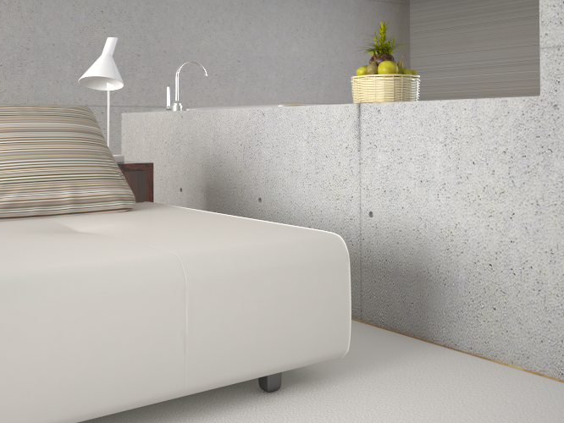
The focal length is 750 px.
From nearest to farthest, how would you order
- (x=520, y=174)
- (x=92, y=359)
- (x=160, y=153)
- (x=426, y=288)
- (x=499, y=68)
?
1. (x=92, y=359)
2. (x=520, y=174)
3. (x=426, y=288)
4. (x=160, y=153)
5. (x=499, y=68)

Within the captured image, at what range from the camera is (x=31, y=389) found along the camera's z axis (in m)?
2.02

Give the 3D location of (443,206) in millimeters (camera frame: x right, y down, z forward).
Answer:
(665, -23, 3145)

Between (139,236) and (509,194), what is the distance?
4.57 feet

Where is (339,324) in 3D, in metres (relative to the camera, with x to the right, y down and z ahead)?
(0.20, 0.39, 2.69)

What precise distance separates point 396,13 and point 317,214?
5.25m

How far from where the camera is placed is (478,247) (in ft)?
9.92

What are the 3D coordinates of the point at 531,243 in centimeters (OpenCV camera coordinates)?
(92, 11, 284)

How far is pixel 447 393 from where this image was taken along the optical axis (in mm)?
2650

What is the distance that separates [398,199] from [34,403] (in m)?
1.84

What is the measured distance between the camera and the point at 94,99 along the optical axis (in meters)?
6.23

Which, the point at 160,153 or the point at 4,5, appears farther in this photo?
the point at 4,5

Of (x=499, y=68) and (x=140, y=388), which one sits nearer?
(x=140, y=388)

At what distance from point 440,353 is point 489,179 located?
0.72 meters

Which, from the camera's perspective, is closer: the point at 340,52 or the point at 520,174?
the point at 520,174

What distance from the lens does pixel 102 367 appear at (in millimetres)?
2140

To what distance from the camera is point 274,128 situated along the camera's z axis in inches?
157

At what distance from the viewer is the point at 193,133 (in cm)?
466

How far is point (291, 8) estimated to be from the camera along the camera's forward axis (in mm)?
7447

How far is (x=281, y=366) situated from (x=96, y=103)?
427 centimetres

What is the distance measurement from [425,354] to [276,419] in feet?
2.94

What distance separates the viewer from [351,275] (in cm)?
362

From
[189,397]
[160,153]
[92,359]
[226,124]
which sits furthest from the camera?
[160,153]
